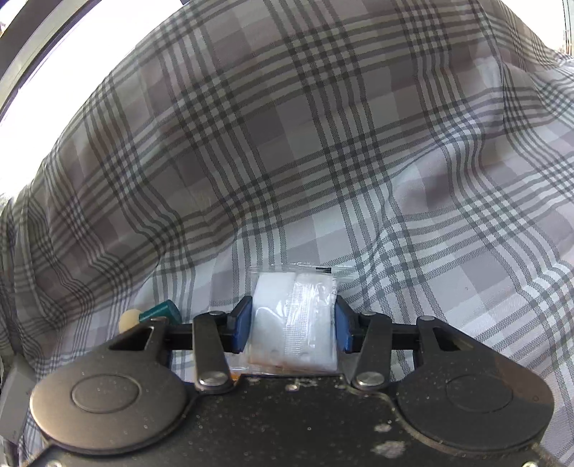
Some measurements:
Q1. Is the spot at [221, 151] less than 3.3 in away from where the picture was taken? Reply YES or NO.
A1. NO

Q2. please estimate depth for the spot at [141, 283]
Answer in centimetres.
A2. I'd say 25.5 cm.

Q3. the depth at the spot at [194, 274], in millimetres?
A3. Its depth is about 233 mm.

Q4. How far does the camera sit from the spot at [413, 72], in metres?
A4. It's roughly 0.177 m from the lens.

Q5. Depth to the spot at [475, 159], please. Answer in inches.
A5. The camera is 7.0 in from the spot at [475, 159].

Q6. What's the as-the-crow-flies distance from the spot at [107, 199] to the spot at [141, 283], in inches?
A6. ~3.8 in

